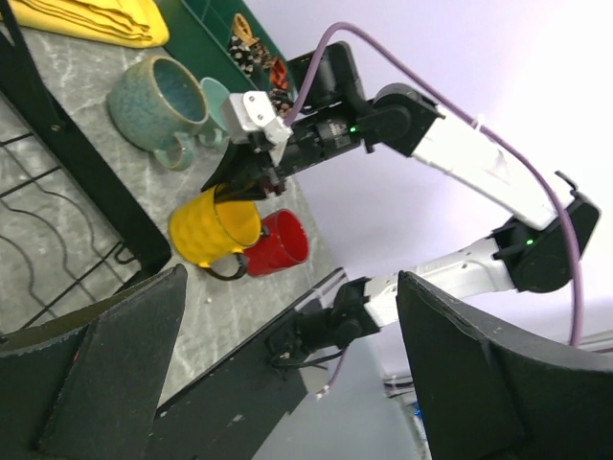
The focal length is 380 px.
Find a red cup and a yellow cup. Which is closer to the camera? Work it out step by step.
Red cup: pixel (282, 248), depth ≈ 53.5 cm
Yellow cup: pixel (209, 230), depth ≈ 44.4 cm
Compare the depths: 44.4 < 53.5
Answer: yellow cup
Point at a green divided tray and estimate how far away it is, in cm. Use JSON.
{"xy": [198, 24], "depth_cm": 57.0}
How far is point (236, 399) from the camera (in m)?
0.467
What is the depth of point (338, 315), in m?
0.566
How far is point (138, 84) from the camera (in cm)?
42.3
